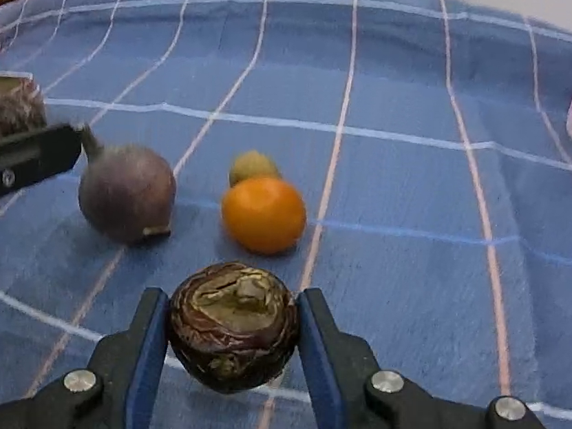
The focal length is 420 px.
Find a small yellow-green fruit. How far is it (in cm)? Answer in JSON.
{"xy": [252, 162], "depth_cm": 21.6}
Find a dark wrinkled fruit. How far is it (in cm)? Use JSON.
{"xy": [233, 324], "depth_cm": 10.5}
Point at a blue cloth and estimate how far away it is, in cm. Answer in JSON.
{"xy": [459, 222], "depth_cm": 19.7}
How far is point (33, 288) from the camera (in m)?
0.184
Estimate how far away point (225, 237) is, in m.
0.206
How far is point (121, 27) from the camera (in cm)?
44.1
